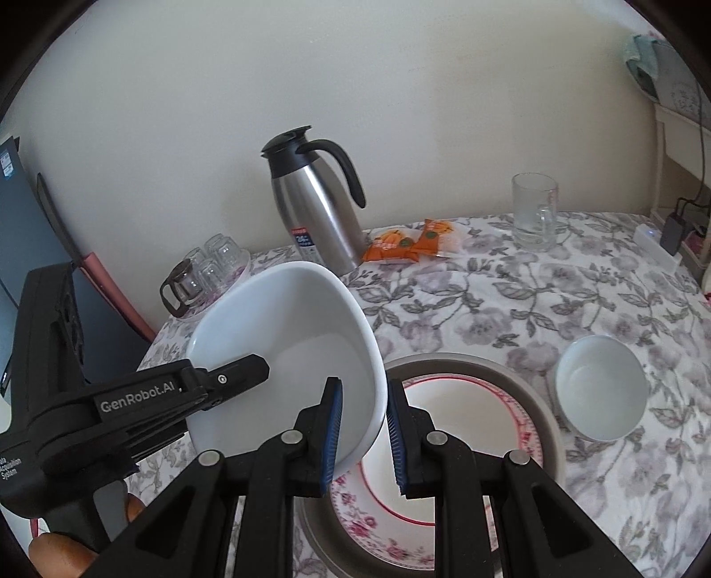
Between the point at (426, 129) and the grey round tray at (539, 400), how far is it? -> The distance is about 48.3 cm.
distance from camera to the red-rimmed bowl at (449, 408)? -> Roughly 20.7 cm.
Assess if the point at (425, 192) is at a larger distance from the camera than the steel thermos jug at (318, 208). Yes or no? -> Yes.
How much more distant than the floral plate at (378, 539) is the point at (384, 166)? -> The point at (384, 166) is farther by 33.0 cm.
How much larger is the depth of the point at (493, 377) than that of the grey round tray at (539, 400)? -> I'd say 3.7 cm.
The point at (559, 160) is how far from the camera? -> Looks like 37.8 cm.
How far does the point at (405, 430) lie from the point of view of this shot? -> Maybe 8.1 cm.
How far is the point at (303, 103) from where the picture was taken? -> 41.9 cm.
